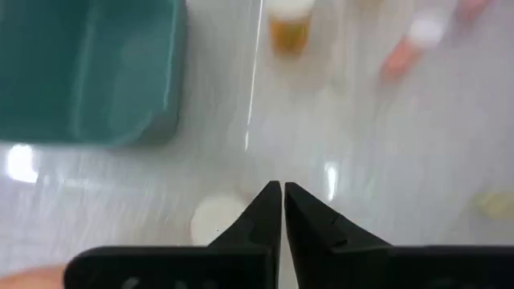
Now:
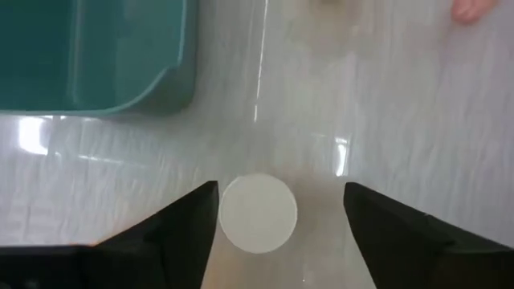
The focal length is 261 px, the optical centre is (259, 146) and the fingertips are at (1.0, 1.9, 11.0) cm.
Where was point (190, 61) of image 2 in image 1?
[176, 104]
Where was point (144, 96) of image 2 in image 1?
[135, 134]
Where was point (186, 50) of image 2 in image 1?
[170, 98]
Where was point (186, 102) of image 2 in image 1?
[171, 136]
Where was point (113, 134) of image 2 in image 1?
[107, 163]
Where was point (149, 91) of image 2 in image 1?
[139, 130]
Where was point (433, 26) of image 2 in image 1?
[373, 76]
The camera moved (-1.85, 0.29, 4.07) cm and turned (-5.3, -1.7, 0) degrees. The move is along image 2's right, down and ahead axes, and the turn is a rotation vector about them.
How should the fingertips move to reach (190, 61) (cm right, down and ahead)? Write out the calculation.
Same point in image 1: (176, 104)
Lens distortion: small
With the camera's turn undone = (176, 104) rotated by (5.3, 1.7, 0) degrees = (183, 79)
Shift in y = 79 - 61 = 18 px
Pixels from centre = 79 - 146 = -67 px
Depth = (focal length * move down - pixels from centre * move ahead) / shift = (261 * 0.29 - (-67) * 4.07) / 18 = (75.69 - (-272.69)) / 18 = 348.38 / 18 = 19.4 cm
Right of the camera = (x - centre x) * depth / focal length = (190 - 259) * 19.4 / 261 = -5.1 cm
Down from the camera = (y - centre y) * depth / focal length = (61 - 146) * 19.4 / 261 = -6.3 cm
Offset = (right, down, depth) - fingertips = (-5.1, -6.3, 19.4) - (1.0, 1.9, 11.0) = (-6.1, -8.2, 8.4) cm
Would the fingertips close on that exact spot? no
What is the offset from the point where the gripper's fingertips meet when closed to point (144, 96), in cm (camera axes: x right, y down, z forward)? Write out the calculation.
Same point in image 1: (135, 134)
Lens distortion: small
With the camera's turn undone = (135, 134) rotated by (5.3, 1.7, 0) degrees = (143, 110)
Shift in y = 110 - 96 = 14 px
Pixels from centre = 110 - 146 = -36 px
Depth = (focal length * move down - pixels from centre * move ahead) / shift = (261 * 0.29 - (-36) * 4.07) / 14 = (75.69 - (-146.52)) / 14 = 222.21 / 14 = 15.9 cm
Right of the camera = (x - centre x) * depth / focal length = (144 - 259) * 15.9 / 261 = -7.0 cm
Down from the camera = (y - centre y) * depth / focal length = (96 - 146) * 15.9 / 261 = -3.0 cm
Offset = (right, down, depth) - fingertips = (-7.0, -3.0, 15.9) - (1.0, 1.9, 11.0) = (-8.0, -4.9, 4.9) cm
Would the fingertips close on that exact spot? no
